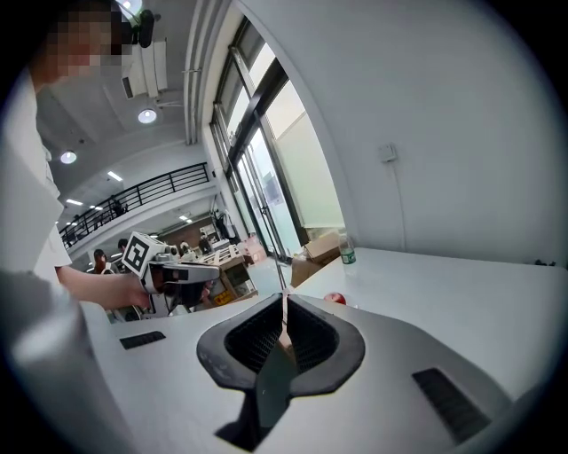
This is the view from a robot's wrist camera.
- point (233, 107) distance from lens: 2.14 m.
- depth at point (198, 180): 3.95 m.
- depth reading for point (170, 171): 3.45 m.
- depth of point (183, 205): 3.68 m.
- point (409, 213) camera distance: 0.53 m.
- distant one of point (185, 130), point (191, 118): Point (185, 130).
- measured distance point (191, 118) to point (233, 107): 2.13 m.
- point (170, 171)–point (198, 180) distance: 1.01 m.
